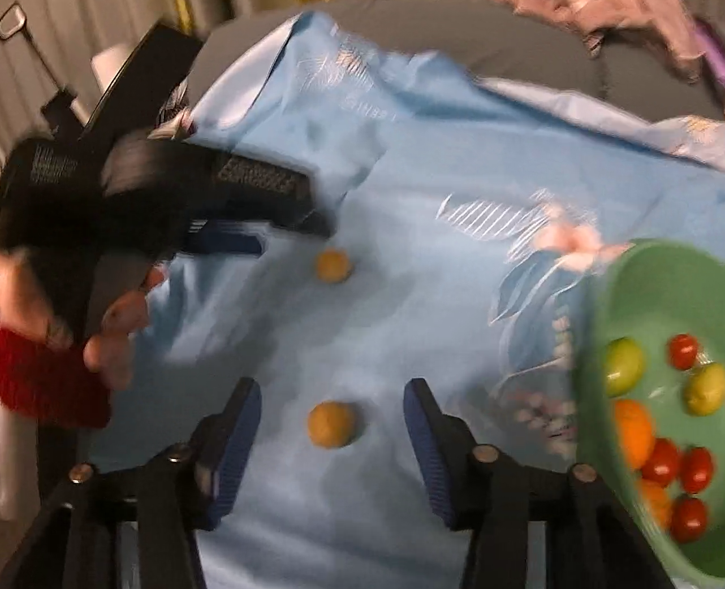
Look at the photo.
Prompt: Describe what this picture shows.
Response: A gripper's two dark jaws are open over a blue patterned cloth with two small round orange-brown items on it, with another black device held by a hand on the left and a green bowl of round red, orange and yellow-green items on the right.

Prompt: Along the camera's depth axis, how much farther is the cloth at (448, 183) than pixel (256, 362)?
Response: I'd say 0.108 m.

Prompt: Give the depth of pixel (575, 129) relative to the camera.
Response: Looks like 0.403 m.

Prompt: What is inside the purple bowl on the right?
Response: The bowl is green, not purple, and it holds round red, orange and yellow-green items that look like fruit.

Prompt: Which of the two, pixel (591, 371) or pixel (121, 129), is further from the camera?
Response: Pixel (591, 371), it's more distant.

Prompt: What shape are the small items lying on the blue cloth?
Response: Round, like balls

Prompt: Determine whether pixel (343, 502) or pixel (140, 428) is closer to the camera.
Response: Pretty sure it's pixel (343, 502).

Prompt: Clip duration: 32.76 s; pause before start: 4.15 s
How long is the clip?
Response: The clip lasts 32.76 s.

